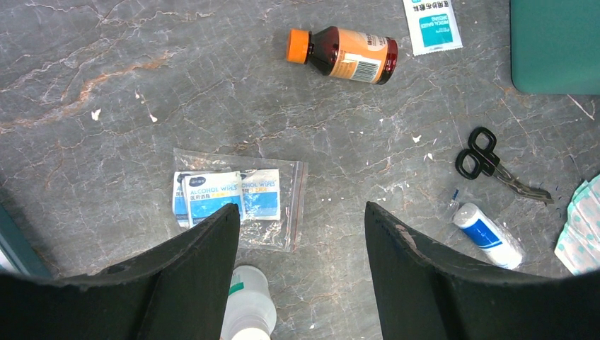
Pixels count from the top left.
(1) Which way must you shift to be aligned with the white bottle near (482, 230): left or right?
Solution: Right
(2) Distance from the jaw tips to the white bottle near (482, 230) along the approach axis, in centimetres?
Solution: Approx. 7.4 centimetres
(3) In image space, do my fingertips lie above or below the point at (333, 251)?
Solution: Above
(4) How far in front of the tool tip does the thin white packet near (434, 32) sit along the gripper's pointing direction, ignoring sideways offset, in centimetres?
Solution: Approx. 24.8 centimetres
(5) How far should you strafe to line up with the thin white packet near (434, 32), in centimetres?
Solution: 14.5 centimetres to the right
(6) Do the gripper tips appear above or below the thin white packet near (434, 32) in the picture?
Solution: Below
